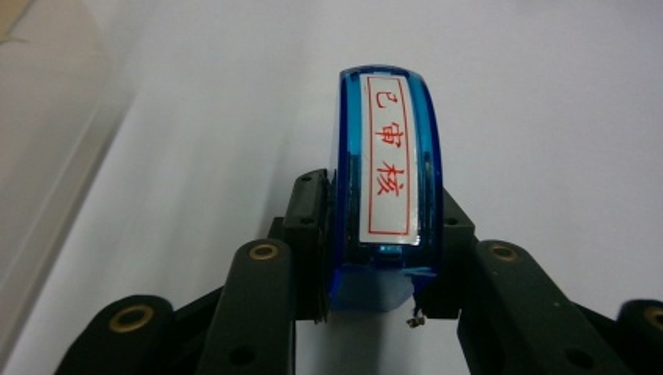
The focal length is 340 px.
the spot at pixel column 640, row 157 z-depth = 14.2 cm
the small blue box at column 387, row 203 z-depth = 7.0 cm
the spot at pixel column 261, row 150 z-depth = 13.0 cm
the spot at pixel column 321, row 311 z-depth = 8.3 cm
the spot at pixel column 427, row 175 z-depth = 7.2 cm
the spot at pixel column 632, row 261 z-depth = 12.2 cm
